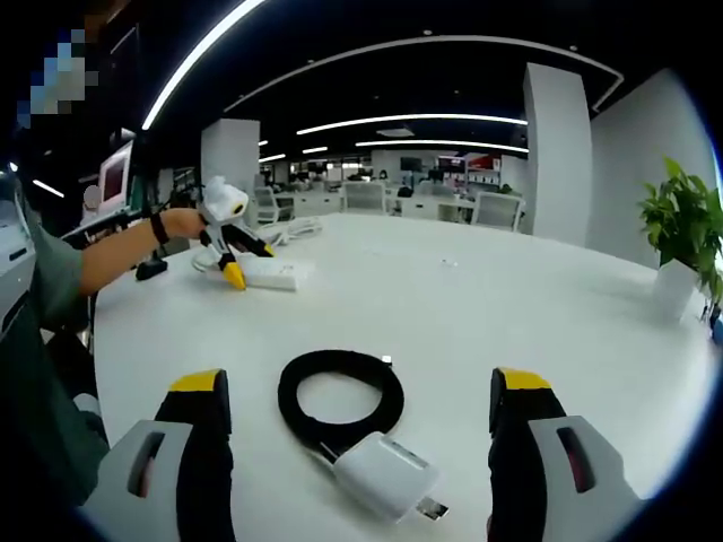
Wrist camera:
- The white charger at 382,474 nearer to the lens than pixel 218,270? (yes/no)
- yes
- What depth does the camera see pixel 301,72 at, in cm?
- Depth: 250.9 cm.
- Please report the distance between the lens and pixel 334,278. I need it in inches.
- Estimated at 16.8 in.
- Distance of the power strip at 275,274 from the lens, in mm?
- It's about 393 mm away.
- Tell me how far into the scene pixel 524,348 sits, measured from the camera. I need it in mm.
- The camera is 229 mm from pixel 524,348.
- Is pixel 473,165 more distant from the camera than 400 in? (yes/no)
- no
